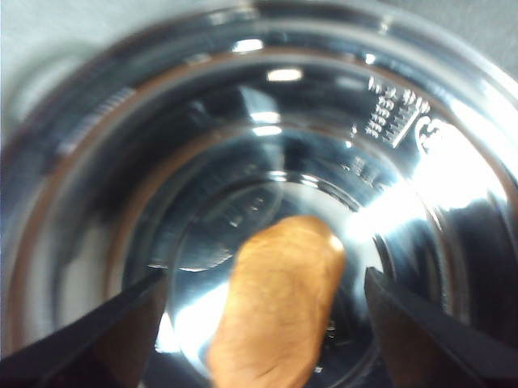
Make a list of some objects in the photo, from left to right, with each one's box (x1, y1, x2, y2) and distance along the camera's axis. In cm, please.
- shiny metal bowl: [2, 2, 518, 388]; 22.8 cm
- orange potato-shaped object: [207, 216, 345, 388]; 15.2 cm

